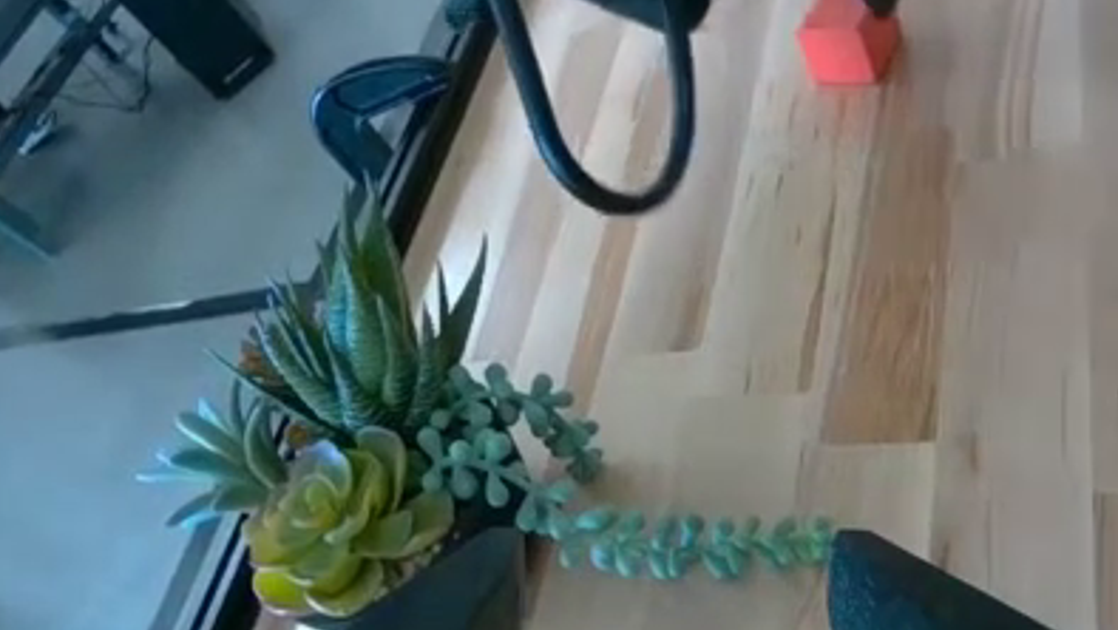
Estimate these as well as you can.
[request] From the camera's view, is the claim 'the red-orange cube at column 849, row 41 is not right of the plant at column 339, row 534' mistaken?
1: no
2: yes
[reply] 2
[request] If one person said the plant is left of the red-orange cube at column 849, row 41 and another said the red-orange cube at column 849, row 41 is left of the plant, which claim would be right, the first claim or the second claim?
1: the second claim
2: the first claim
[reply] 2
